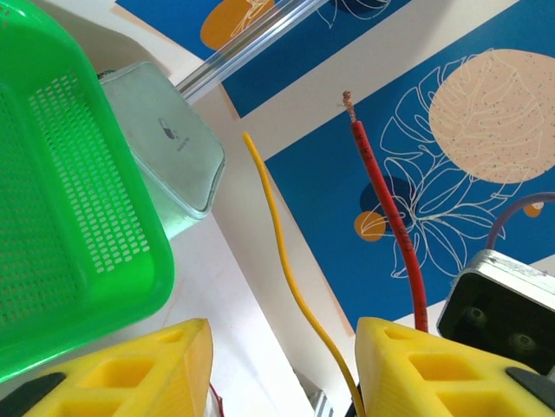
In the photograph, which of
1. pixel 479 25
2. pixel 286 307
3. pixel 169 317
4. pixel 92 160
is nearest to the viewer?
pixel 92 160

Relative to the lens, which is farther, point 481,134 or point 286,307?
point 286,307

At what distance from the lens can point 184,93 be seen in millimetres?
766

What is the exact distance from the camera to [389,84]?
659mm

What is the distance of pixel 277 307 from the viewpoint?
756 mm

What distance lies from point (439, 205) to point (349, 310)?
27.6 centimetres

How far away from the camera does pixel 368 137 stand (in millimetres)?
677

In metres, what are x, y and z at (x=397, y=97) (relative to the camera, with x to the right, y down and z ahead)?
(0.231, -0.213, 0.656)

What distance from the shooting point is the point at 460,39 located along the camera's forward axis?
0.617m

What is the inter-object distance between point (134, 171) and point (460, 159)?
559 mm

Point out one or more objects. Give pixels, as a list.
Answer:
- yellow wire [282, 253]

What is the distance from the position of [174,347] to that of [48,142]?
42.9 cm

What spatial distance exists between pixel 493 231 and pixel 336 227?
0.286 meters

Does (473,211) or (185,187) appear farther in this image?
(473,211)

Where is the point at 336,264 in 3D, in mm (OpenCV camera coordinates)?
(122, 117, 710)

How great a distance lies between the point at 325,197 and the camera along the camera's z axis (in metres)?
0.710

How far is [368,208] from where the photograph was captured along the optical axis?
2.246 ft

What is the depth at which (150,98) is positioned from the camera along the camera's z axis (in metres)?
0.534
